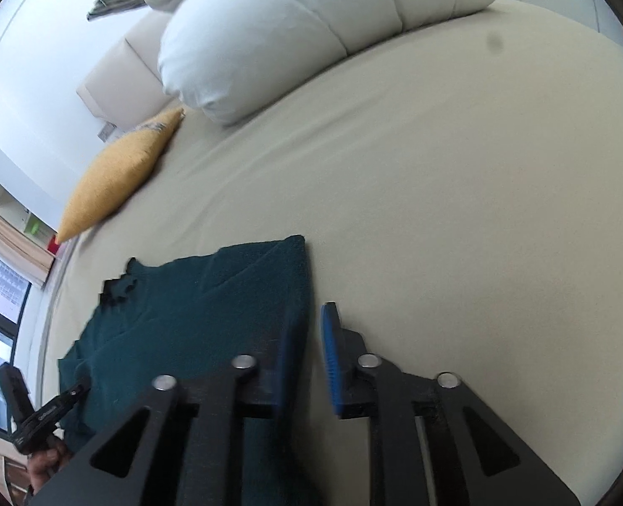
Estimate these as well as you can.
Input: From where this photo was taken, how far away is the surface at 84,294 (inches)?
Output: 13.9 in.
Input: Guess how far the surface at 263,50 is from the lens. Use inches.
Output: 9.3 in.
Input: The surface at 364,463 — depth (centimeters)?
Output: 8.6 cm.
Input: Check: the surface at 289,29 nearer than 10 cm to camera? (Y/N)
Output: N.
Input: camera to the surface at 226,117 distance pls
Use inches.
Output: 11.8 in.
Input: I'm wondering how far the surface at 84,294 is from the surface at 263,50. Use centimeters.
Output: 51.3 cm.
